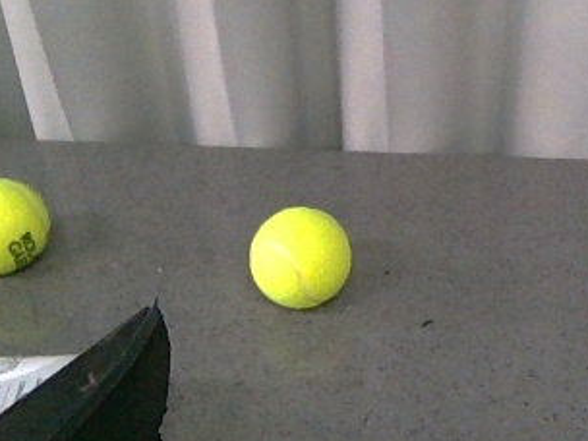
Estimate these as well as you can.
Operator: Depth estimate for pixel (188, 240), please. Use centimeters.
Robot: I'd estimate 62.9 cm.
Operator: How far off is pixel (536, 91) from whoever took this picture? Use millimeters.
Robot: The camera is 671 mm from pixel (536, 91).
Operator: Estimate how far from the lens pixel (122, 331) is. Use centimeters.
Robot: The depth is 9.7 cm.
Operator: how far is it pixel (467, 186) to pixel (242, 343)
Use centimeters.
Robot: About 25.9 cm apart.
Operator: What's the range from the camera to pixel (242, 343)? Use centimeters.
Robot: Roughly 52.4 cm.
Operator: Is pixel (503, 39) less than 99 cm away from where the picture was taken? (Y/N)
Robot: Y
